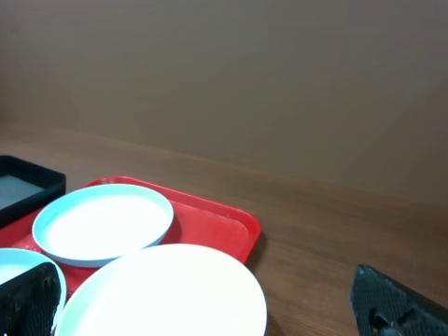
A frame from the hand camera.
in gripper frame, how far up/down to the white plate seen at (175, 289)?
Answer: Down by 7.2 inches.
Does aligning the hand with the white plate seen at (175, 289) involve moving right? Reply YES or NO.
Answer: NO.
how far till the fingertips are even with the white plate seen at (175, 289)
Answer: Roughly 6.6 inches.
